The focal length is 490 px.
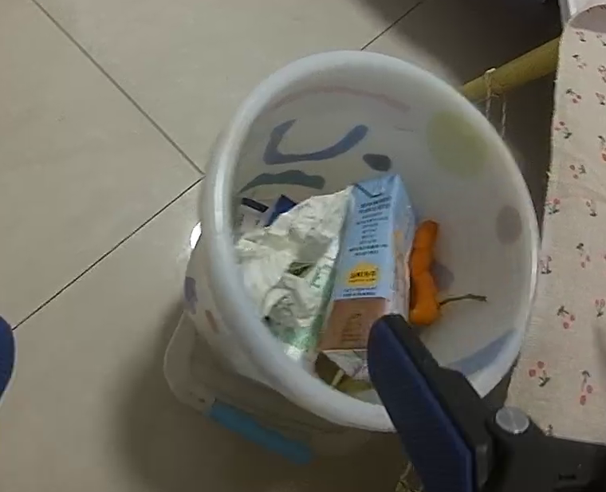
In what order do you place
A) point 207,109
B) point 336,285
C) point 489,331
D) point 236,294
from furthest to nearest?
1. point 207,109
2. point 336,285
3. point 489,331
4. point 236,294

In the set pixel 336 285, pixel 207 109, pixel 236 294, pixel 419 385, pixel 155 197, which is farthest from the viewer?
pixel 207 109

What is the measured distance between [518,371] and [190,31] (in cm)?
55.2

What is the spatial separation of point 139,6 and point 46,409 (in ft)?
1.68

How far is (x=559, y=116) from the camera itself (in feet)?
0.95

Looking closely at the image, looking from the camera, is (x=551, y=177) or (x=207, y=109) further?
(x=207, y=109)

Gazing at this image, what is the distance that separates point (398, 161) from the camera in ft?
1.06

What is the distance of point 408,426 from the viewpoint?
9.5cm

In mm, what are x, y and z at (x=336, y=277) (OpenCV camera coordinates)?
(19, 18, 282)

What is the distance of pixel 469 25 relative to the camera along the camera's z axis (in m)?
0.75

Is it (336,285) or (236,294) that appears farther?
(336,285)

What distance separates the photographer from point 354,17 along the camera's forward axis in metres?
0.67

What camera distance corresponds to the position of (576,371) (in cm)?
23.0

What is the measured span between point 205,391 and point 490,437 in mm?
301

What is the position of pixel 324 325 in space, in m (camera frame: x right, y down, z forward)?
(0.013, 0.044, 0.271)

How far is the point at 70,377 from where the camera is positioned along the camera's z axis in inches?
17.06

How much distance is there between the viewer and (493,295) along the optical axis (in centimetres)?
27.1

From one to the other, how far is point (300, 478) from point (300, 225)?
0.33m

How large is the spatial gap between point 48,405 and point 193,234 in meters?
0.24

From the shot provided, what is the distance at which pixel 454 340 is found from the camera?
0.919ft

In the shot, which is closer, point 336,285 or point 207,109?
point 336,285

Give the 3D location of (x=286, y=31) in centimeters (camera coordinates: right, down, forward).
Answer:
(-1.4, -29.0, 62.5)

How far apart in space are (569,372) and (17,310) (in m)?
0.47
